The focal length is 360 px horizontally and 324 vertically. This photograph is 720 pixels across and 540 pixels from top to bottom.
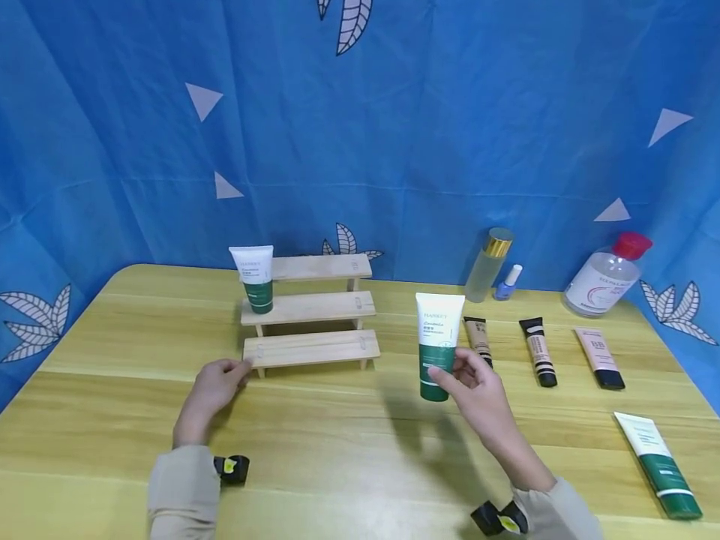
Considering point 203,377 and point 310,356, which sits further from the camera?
point 310,356

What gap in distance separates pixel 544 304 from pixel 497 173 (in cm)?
30.8

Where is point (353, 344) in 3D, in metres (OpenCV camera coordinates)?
(-0.010, 0.126, 0.552)

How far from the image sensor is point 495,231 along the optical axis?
2.018 ft

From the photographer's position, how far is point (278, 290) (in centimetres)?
66.1

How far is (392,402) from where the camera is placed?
20.73 inches

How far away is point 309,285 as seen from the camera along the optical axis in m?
0.666

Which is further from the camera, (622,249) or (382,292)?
(382,292)

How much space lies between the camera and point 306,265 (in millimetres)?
562

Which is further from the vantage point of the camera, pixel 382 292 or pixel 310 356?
pixel 382 292

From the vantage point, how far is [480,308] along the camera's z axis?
679 mm

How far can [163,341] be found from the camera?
578mm

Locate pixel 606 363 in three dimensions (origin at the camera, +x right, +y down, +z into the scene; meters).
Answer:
(0.382, 0.162, 0.583)

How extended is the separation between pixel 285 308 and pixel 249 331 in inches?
4.51

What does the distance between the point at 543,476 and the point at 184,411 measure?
1.258 ft

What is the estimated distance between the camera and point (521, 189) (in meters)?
0.580

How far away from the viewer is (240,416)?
0.492 metres

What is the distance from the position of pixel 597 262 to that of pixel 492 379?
38.7 cm

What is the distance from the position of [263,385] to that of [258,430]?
0.232ft

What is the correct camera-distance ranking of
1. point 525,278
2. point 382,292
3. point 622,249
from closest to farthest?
point 622,249 → point 525,278 → point 382,292

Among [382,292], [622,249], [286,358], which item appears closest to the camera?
[286,358]

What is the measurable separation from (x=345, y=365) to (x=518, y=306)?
35.5 cm

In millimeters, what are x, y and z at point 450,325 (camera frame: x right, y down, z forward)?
(101, 69, 412)
